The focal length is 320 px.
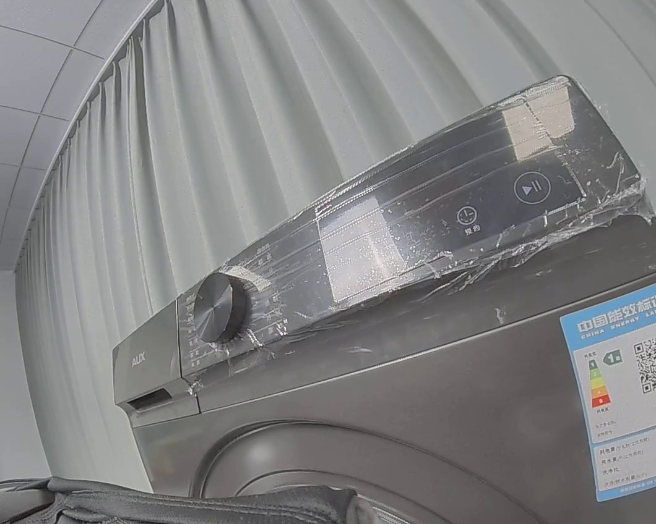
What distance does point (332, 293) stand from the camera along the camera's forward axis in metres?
0.204

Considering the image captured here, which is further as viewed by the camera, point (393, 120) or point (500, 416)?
point (393, 120)

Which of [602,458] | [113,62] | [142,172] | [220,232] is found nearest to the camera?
[602,458]

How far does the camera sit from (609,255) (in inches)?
5.17

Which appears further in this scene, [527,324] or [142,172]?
[142,172]

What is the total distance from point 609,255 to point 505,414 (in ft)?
0.329

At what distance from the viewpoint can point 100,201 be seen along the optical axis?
153.6 centimetres

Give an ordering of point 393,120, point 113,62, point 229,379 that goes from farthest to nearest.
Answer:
point 113,62
point 393,120
point 229,379

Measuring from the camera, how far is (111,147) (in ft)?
5.081

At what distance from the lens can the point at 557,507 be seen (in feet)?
0.405

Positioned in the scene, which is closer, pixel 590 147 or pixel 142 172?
pixel 590 147

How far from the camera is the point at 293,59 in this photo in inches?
40.88

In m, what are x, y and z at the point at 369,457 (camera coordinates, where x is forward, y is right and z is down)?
(0.195, 0.030, 0.134)

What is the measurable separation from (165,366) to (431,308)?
27.9cm

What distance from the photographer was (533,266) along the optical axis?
149mm

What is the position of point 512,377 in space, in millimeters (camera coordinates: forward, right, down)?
(149, 99, 58)

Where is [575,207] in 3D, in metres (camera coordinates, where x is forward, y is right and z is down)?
(0.135, 0.119, -0.031)

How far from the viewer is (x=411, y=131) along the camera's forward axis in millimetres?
781

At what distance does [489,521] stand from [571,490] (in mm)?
57

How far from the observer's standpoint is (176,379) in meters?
0.289

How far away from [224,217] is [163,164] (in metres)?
0.463

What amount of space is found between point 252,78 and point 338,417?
1.178 meters

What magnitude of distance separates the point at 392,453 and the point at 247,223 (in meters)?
0.875
